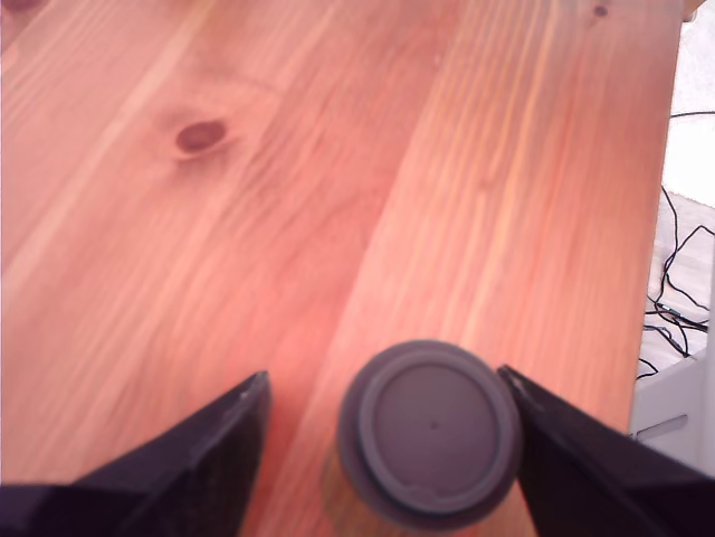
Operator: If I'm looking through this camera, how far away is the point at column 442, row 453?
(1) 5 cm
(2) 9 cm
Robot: 2
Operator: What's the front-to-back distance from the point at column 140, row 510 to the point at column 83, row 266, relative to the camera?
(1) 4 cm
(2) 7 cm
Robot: 2
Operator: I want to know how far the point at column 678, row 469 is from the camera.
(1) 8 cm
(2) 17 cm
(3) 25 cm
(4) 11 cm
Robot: 1
